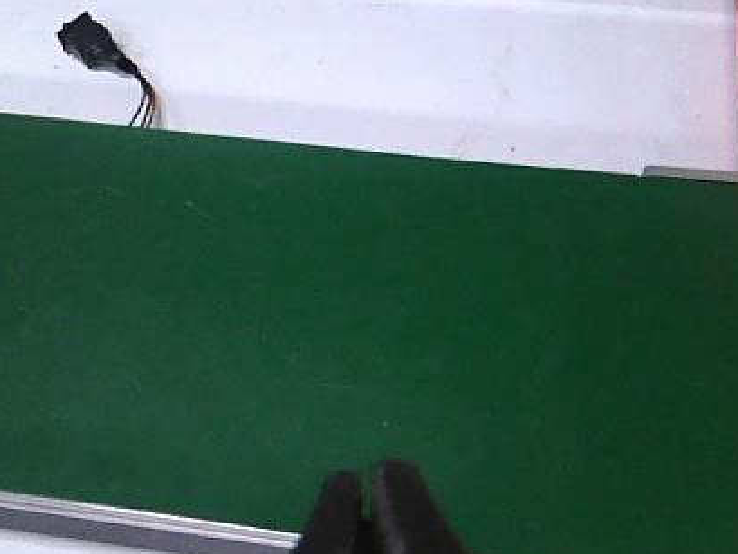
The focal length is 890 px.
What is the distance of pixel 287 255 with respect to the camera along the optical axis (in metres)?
0.324

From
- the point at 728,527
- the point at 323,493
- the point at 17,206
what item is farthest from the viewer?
the point at 17,206

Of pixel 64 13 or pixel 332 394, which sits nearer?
pixel 332 394

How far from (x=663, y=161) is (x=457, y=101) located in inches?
3.99

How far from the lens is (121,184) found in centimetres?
34.0

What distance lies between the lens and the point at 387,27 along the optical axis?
1.522 ft

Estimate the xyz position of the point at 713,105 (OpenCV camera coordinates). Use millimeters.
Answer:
(165, -82, 431)

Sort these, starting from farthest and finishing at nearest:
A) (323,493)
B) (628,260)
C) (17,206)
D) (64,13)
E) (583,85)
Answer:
(64,13), (583,85), (17,206), (628,260), (323,493)

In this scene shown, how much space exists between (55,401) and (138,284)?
5.0 cm

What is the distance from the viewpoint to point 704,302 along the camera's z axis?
30.8 centimetres

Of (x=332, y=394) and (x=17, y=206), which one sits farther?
(x=17, y=206)

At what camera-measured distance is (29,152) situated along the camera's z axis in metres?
0.349

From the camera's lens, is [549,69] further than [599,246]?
Yes

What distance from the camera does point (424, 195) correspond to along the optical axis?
1.090 feet

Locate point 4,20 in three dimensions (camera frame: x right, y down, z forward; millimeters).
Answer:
(-193, -136, 477)

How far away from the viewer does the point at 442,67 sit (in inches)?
17.71

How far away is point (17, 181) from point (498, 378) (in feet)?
0.647

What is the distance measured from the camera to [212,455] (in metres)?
0.290

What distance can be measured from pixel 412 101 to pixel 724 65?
0.154 m

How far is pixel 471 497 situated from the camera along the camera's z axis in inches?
11.04

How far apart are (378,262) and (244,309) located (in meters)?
0.051

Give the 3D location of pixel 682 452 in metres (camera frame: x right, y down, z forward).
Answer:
(0.100, 0.056, 0.285)

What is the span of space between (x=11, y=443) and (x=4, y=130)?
13.0 cm
